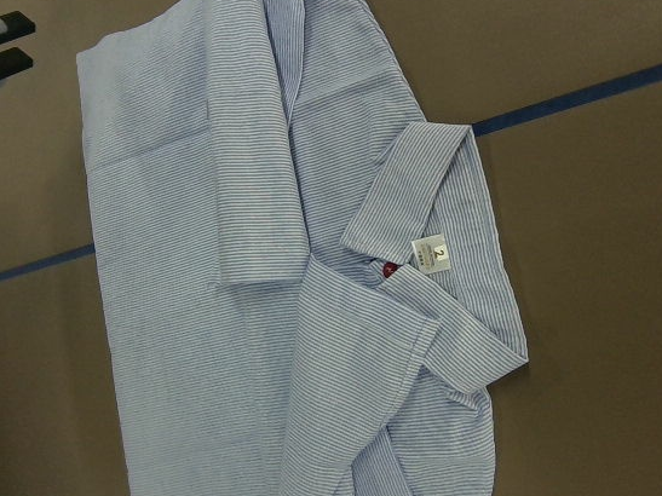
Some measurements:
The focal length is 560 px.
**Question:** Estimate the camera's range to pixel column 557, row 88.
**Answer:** That's 14.0 in.

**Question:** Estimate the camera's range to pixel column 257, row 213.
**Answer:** That's 17.4 in.

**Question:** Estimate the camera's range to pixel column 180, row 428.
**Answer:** That's 19.2 in.

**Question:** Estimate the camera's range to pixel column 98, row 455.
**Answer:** That's 22.1 in.

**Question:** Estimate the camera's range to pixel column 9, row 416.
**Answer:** That's 24.9 in.

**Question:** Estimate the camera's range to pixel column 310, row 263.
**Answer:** That's 16.9 in.

